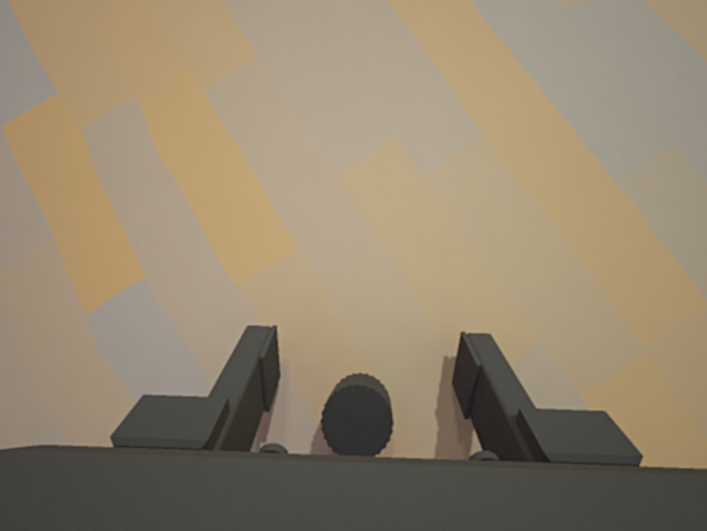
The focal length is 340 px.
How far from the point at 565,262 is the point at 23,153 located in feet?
0.691

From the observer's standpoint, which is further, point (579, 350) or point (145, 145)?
point (145, 145)

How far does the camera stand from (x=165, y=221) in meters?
0.128

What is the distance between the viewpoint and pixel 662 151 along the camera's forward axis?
119 millimetres

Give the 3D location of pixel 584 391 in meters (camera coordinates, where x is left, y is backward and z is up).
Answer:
(-0.075, -0.110, -0.041)

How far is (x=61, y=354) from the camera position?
124 millimetres

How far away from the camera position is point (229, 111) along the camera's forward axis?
0.132 metres

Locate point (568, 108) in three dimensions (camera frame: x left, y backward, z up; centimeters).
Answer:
(-7.8, -12.3, 5.7)

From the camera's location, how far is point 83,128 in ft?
0.445

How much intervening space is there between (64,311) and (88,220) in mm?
35

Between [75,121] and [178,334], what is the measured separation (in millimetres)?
97

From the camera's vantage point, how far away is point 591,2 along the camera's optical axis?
0.128m

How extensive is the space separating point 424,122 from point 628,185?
7.4 centimetres

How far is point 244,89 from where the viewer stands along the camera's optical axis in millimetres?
133

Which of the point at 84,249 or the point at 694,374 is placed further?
the point at 84,249

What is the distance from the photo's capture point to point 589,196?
118 mm
